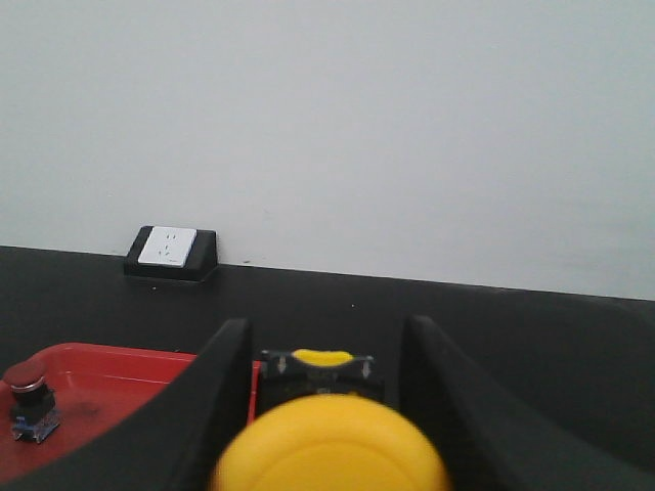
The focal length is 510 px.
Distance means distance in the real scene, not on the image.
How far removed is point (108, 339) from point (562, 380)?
2.016 ft

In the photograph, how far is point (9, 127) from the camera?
970 mm

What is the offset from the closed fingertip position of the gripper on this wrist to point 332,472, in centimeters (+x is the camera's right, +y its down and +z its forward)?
(0.0, 0.5, -4.6)

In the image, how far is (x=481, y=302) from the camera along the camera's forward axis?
858 millimetres

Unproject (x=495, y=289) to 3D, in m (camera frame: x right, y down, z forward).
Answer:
(0.297, 0.104, 0.904)

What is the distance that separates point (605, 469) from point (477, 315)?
0.777 m

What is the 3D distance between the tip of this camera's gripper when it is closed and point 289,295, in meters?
0.752

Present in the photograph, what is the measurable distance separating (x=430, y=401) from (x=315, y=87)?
796 mm

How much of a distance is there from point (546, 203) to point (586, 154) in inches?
3.84

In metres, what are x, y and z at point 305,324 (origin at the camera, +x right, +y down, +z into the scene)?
(-0.035, 0.143, 0.776)

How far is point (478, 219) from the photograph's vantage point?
2.909 feet

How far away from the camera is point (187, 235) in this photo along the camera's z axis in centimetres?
95.5

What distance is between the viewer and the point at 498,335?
756 millimetres

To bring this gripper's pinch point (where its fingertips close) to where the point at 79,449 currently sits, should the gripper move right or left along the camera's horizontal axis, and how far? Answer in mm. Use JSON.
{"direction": "left", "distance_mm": 35}

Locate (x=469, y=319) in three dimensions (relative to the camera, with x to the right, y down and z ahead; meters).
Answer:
(0.221, 0.139, 0.799)

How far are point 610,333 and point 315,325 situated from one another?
442 mm

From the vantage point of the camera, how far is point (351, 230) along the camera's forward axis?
0.932 m

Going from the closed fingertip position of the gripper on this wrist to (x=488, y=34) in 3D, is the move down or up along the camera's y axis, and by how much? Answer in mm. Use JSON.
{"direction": "up", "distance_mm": 329}

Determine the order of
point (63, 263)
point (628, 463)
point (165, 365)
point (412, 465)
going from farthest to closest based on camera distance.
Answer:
point (63, 263), point (165, 365), point (628, 463), point (412, 465)

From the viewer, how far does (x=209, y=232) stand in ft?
3.163

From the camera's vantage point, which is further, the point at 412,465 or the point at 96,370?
the point at 96,370

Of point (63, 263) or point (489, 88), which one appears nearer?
point (489, 88)

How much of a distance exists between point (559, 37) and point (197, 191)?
658mm

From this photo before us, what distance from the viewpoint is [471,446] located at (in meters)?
0.076

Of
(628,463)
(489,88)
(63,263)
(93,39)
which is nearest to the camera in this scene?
(628,463)

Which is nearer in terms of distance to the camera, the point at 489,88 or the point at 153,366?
the point at 153,366

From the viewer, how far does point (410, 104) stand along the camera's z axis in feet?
2.722
